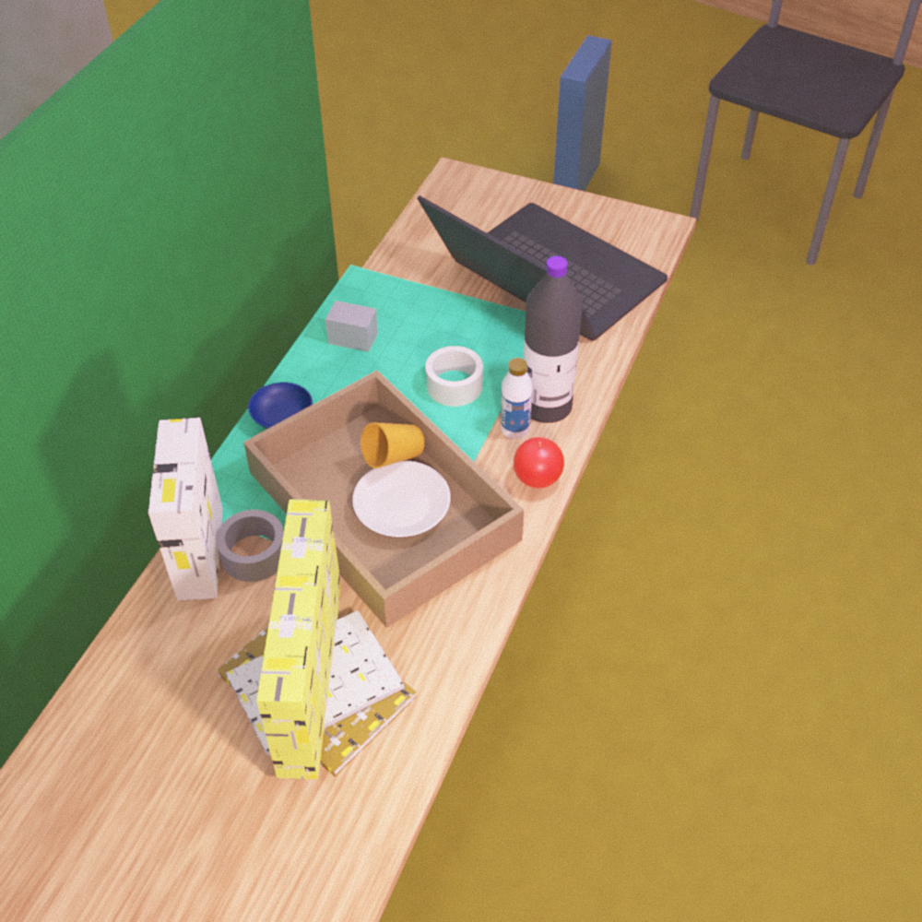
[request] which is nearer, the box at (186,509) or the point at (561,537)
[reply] The box at (186,509).
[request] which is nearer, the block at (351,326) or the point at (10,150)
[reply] The point at (10,150).
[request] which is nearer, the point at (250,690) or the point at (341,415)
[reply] The point at (250,690).
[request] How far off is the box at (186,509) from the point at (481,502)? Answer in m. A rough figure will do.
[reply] 0.5m.
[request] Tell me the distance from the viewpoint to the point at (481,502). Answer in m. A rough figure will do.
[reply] 1.9m.
